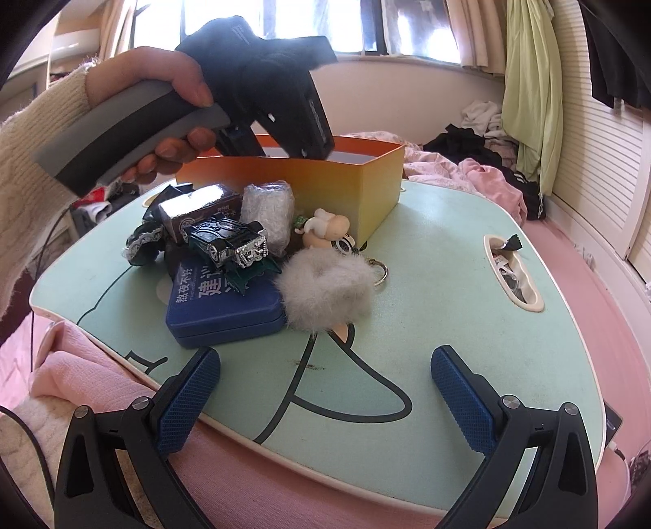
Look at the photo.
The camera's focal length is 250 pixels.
> how far away is point (416, 478) from point (389, 425)
Give it in m.
About 0.027m, straight-line.
> how far away is point (142, 147) from point (222, 114)
Give it in m.
About 0.051m, straight-line.
> how far away is point (314, 154) from point (431, 337)
Give it in m.
About 0.132m, straight-line.
